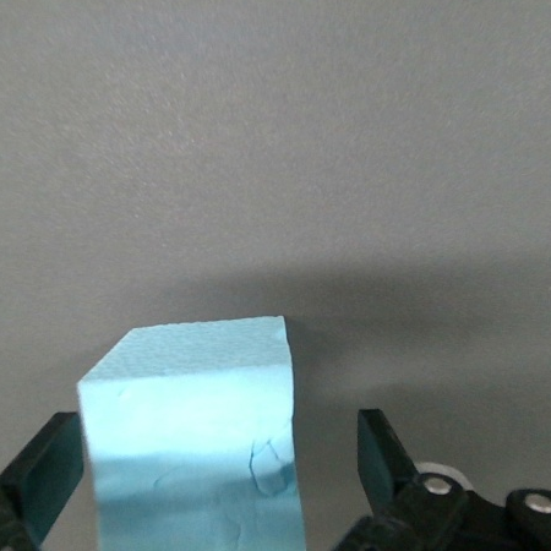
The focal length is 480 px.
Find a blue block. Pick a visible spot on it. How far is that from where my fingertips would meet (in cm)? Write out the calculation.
Where the fingertips would meet: pixel (221, 441), depth ≈ 16.4 cm
Blue block: pixel (189, 403), depth ≈ 12.3 cm
Forward = object depth - fingertip depth = 12.3 - 16.4 = -4.1 cm
Right of the fingertips ≈ -0.6 cm
Down from the fingertips ≈ -2.6 cm
Distance = √(forward² + right² + down²) = √((-4.1)² + (-0.6)² + (-2.6)²) = 4.9 cm
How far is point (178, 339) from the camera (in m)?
0.16
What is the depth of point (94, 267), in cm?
18.5
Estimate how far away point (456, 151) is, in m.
0.18
